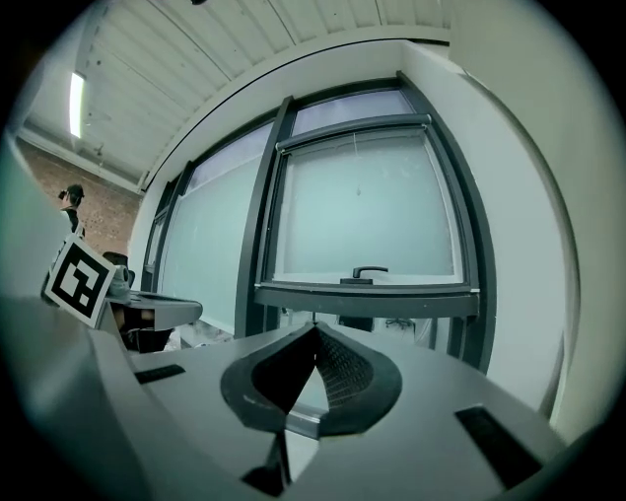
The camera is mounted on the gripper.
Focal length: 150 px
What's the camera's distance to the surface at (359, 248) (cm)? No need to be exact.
Roughly 58 cm
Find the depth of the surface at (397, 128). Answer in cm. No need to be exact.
Roughly 55 cm
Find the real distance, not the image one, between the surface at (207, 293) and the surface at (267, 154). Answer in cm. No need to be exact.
Roughly 95 cm
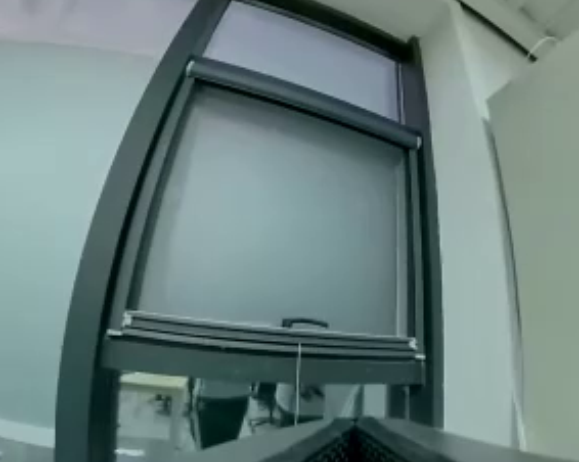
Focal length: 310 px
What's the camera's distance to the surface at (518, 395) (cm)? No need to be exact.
Roughly 50 cm
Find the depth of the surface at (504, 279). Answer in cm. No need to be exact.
Roughly 64 cm
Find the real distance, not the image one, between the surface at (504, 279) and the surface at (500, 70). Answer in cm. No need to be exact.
Roughly 105 cm
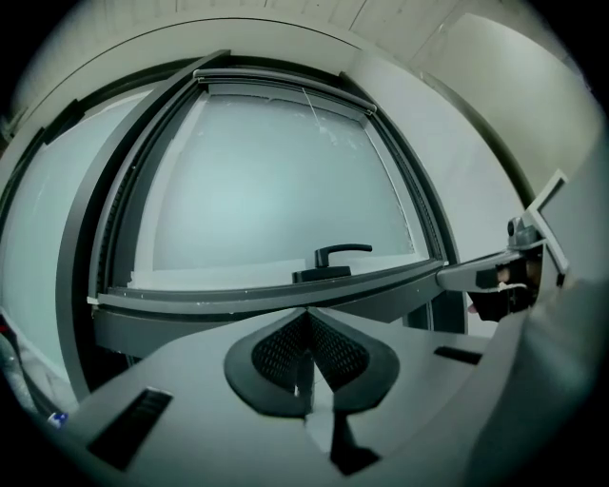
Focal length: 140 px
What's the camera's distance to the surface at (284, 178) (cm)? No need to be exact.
Roughly 35 cm
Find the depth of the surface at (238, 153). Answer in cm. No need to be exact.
Roughly 33 cm
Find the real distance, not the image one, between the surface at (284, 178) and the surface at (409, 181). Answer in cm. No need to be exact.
Roughly 44 cm
